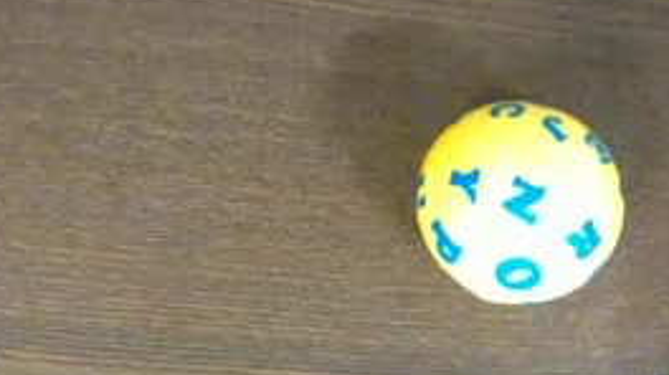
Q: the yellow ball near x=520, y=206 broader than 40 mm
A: yes
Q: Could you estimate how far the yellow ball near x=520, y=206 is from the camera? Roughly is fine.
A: 0.24 m
